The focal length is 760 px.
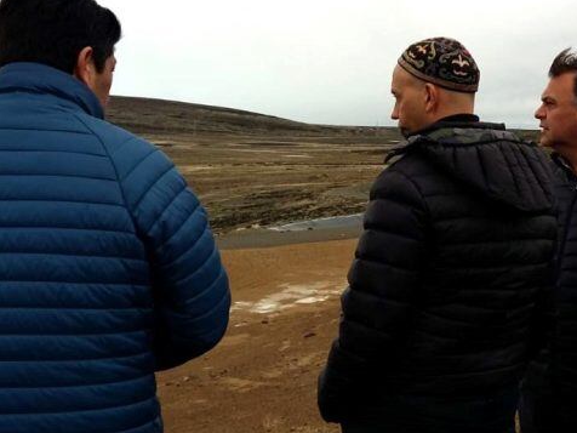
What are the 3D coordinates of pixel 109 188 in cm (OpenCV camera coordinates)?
(-38, -6, 166)

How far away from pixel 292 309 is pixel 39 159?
8687 millimetres

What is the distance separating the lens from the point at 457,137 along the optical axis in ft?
6.93

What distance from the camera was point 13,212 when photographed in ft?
5.32

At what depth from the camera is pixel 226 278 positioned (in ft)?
6.49

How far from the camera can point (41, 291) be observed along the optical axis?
1.62 meters

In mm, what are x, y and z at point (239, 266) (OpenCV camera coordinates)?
(-831, 847, 13057)

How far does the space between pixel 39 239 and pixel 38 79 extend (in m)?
0.38

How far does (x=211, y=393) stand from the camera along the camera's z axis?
7.03 meters

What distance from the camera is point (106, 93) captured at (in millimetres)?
1933

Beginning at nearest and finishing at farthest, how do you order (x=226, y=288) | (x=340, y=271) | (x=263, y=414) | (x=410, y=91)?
1. (x=226, y=288)
2. (x=410, y=91)
3. (x=263, y=414)
4. (x=340, y=271)

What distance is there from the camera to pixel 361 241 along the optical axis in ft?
6.98

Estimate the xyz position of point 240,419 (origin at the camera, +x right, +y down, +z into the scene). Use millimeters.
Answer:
(-388, 1651, 6243)

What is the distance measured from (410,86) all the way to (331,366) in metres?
0.86

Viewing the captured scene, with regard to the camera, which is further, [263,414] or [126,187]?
[263,414]

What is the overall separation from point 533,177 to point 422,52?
0.49m

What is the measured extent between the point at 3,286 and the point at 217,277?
0.48 m

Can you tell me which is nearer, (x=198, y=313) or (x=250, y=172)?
(x=198, y=313)

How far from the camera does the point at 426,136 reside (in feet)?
6.87

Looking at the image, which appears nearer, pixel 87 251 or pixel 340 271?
pixel 87 251

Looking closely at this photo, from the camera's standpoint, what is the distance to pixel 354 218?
20.2 metres

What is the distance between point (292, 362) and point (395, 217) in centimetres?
581

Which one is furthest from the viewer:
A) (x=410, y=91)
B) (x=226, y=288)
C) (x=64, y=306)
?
(x=410, y=91)
